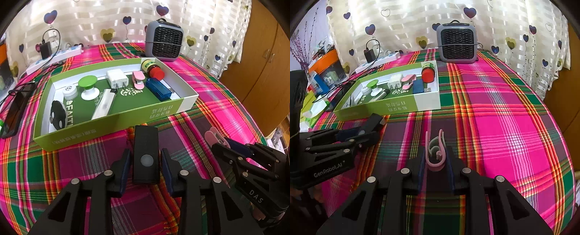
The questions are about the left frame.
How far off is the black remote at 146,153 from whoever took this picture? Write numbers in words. eleven centimetres
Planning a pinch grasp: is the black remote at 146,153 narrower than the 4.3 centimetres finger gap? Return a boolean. true
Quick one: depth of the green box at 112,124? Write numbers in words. twelve centimetres
